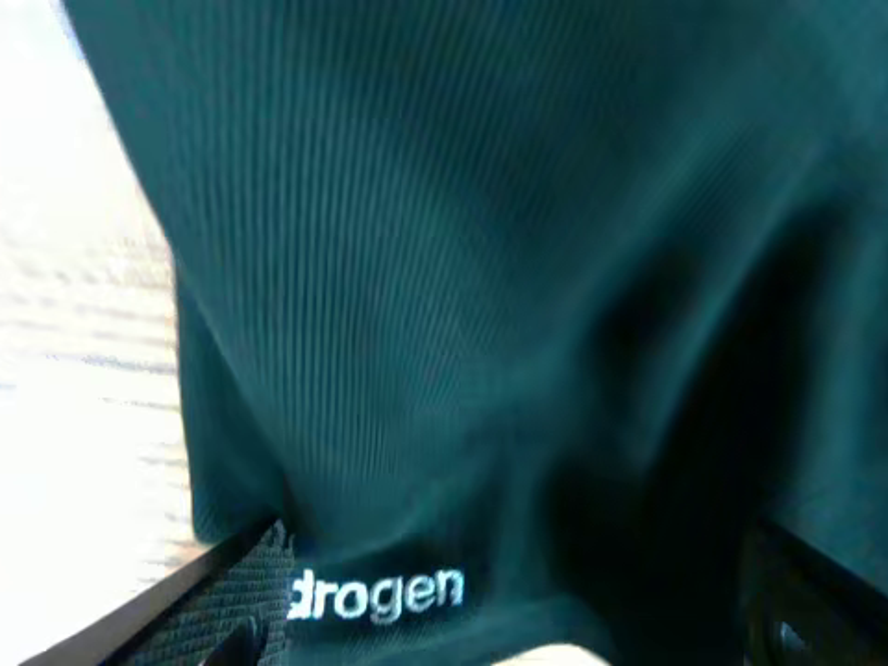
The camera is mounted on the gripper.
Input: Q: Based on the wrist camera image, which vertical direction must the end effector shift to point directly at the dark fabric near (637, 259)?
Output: Up.
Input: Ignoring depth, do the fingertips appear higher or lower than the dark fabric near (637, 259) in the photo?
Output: Lower.
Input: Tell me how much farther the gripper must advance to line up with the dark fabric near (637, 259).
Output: Approximately 2.9 centimetres.
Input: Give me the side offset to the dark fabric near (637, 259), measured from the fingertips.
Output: Right: 2.1 centimetres.
